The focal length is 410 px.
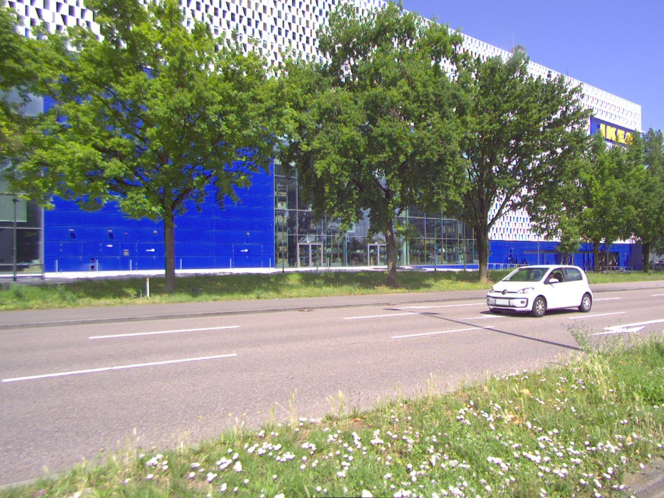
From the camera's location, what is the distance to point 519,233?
5505cm

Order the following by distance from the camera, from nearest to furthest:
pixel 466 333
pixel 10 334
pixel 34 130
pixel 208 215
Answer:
pixel 466 333
pixel 10 334
pixel 34 130
pixel 208 215

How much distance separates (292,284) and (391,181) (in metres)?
7.04

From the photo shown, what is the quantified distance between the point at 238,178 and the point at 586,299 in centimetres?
1372

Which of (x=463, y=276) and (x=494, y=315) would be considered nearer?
(x=494, y=315)

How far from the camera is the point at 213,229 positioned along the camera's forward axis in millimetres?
34743

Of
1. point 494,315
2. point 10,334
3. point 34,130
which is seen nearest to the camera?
point 10,334

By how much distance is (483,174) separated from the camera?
26.5m

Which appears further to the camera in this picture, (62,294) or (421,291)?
(421,291)

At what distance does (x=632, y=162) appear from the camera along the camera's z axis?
3900 centimetres

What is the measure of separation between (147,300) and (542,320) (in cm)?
1319

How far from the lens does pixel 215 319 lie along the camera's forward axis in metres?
11.2

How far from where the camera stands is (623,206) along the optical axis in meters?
37.2

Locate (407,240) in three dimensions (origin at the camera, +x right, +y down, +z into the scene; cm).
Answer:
(446, -51, 2371)

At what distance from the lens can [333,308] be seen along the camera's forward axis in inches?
556

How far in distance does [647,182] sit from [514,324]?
38663mm

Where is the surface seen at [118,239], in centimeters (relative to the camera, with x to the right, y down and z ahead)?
(-1587, -66, 3128)

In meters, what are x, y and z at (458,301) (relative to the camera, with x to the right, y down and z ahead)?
(5.14, 2.03, 16.30)

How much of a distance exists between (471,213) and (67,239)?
92.0ft

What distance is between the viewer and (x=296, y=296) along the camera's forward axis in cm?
1698

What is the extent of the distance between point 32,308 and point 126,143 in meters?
6.05

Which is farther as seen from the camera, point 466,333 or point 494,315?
point 494,315

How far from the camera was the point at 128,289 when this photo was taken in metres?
18.4
